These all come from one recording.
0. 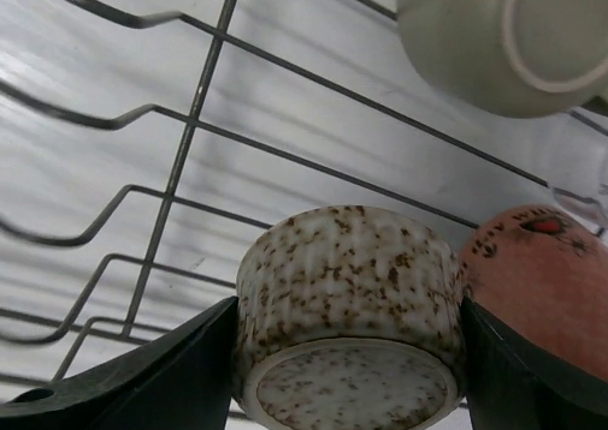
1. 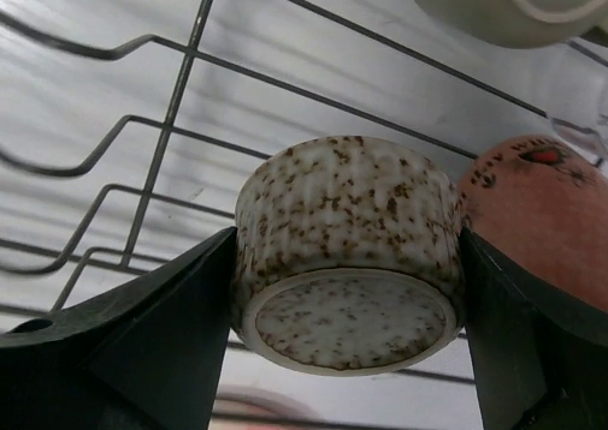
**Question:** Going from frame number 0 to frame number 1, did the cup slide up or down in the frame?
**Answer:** Up.

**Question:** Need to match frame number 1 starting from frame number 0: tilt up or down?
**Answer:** Down.

